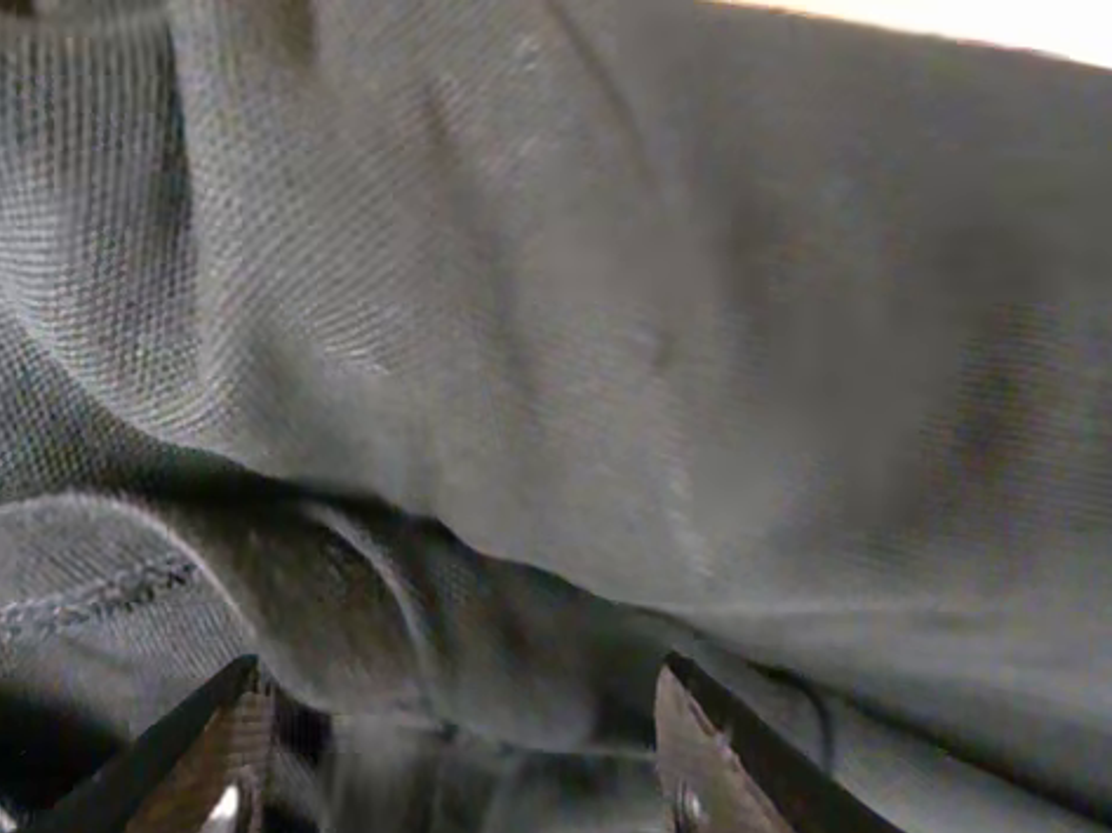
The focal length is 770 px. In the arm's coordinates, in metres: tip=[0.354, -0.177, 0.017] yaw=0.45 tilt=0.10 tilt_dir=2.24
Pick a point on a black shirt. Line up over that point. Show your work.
Black shirt: at (657, 354)
Going straight down, the gripper lands at: (462, 677)
Error right in the picture ≈ 0.020 m
Error up in the picture ≈ 0.045 m
Picture right, in the arm's axes = (cos(yaw), sin(yaw)) = (cos(0.45), sin(0.45)) = (0.900, 0.435)
Picture up, in the arm's axes = (-sin(yaw), cos(yaw)) = (-0.435, 0.900)
Move = error right × picture right + error up × picture up = 0.020 × (0.900, 0.435) + 0.045 × (-0.435, 0.900) = (-0.002, 0.049) m
Goal = tip + move = (0.354, -0.177) + (-0.002, 0.049) = (0.352, -0.128) m
Length of the move = √((-0.002)² + 0.049²) = 0.049 m
Lined up before the move (within 0.02 m)? 0.049 ≥ 0.02, so no
